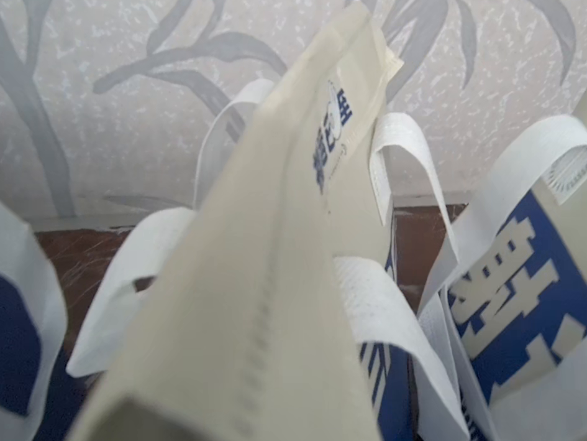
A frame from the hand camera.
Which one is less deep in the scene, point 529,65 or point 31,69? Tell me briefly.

Out of point 529,65 and point 31,69, closest to the camera is point 31,69.

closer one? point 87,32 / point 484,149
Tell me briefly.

From the camera's viewpoint, the closer of point 87,32 and point 484,149 is point 87,32.

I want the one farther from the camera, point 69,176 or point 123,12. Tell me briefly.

Between point 69,176 and point 123,12, the more distant from the lens is point 69,176.

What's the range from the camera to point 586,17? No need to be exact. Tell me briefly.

Point 586,17 has a depth from the camera of 42cm.

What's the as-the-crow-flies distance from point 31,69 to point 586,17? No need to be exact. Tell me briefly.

The distance separating point 31,69 and point 586,17 is roughly 57cm.

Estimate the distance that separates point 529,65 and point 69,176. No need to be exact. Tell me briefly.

The 3D distance between point 529,65 and point 69,176 comes to 52cm.

